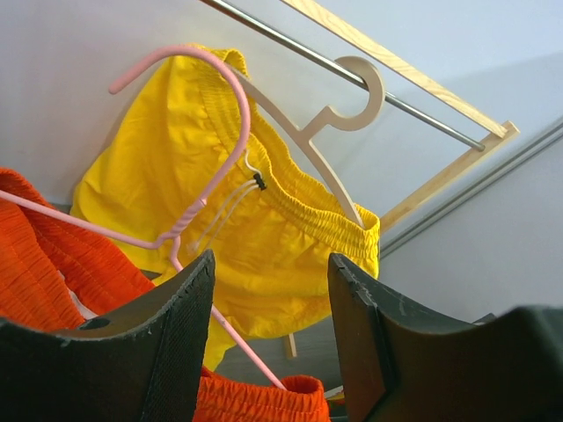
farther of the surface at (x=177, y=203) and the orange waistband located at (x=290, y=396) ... the surface at (x=177, y=203)
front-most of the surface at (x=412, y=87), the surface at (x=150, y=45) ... the surface at (x=150, y=45)
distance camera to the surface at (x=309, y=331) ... 33.5 inches
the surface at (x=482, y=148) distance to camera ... 19.0 inches
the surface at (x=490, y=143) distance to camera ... 18.8 inches
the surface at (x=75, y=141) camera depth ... 23.4 inches
